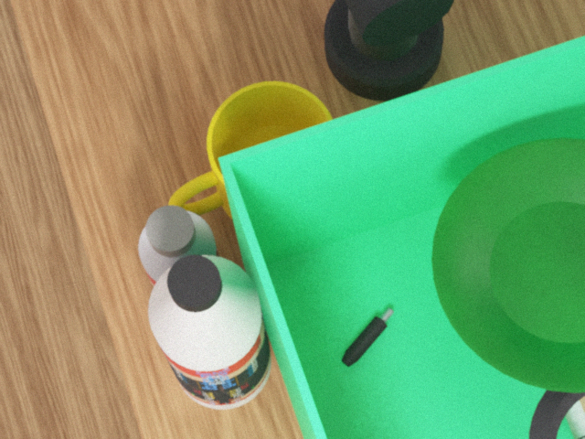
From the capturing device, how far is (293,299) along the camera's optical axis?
3.433 feet

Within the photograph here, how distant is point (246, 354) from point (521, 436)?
0.706ft

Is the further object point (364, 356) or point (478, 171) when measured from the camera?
point (364, 356)

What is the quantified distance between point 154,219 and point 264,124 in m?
0.170

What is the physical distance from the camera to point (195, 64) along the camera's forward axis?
3.631ft

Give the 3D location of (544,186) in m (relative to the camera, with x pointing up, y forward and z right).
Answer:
(0.020, 0.920, 0.153)

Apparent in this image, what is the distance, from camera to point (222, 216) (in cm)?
107.0

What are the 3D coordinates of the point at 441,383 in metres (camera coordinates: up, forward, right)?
(-0.111, 1.025, 0.101)

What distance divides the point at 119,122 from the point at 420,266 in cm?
24.2

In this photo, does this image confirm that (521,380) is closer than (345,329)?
Yes

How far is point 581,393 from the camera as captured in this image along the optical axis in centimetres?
89.4

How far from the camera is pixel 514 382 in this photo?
1023 mm

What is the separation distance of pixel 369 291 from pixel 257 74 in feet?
0.600

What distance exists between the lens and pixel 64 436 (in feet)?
5.520

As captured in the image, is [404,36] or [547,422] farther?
[404,36]

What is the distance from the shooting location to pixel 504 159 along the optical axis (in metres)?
0.917

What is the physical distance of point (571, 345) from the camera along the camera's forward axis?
884 millimetres
